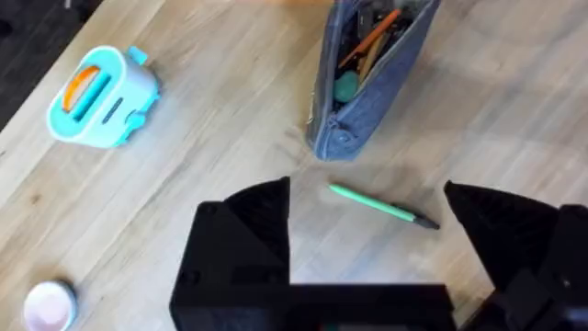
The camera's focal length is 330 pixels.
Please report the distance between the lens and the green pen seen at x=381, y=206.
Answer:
43.6cm from the camera.
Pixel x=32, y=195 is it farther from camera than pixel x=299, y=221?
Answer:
Yes.
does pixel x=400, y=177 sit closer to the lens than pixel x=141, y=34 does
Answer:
Yes.
